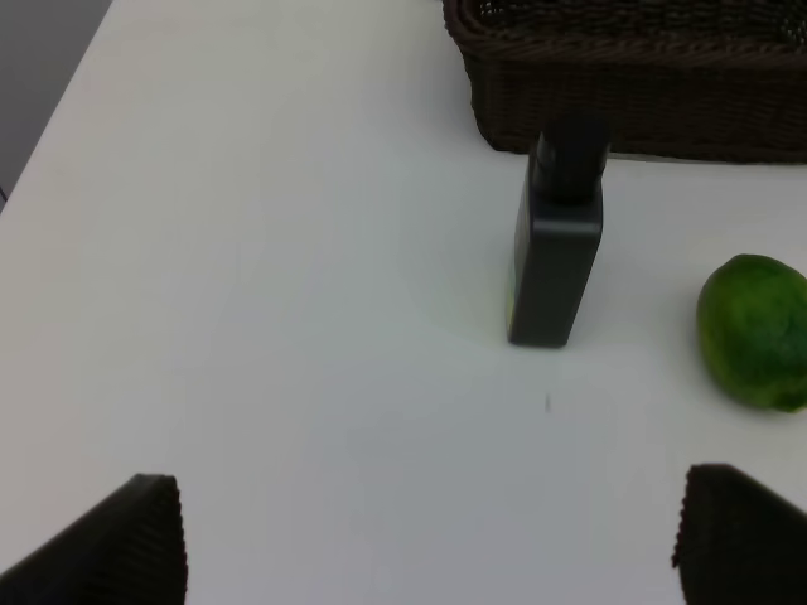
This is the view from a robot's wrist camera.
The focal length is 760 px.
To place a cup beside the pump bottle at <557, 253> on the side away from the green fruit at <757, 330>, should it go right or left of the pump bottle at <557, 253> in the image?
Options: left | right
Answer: left
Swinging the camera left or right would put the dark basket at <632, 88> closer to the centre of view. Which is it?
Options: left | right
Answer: right
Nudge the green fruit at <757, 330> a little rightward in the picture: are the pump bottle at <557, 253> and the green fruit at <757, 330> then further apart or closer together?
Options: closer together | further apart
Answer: further apart
